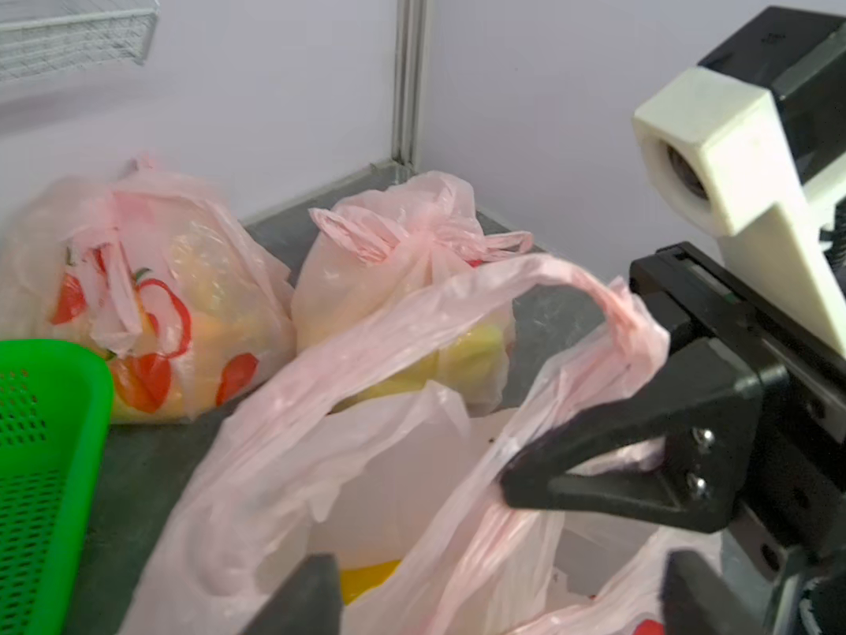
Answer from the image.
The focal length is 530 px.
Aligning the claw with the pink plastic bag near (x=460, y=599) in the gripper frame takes 1 centimeter left and 6 centimeters down.
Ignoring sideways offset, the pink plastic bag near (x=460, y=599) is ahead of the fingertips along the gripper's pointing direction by 4 centimeters.
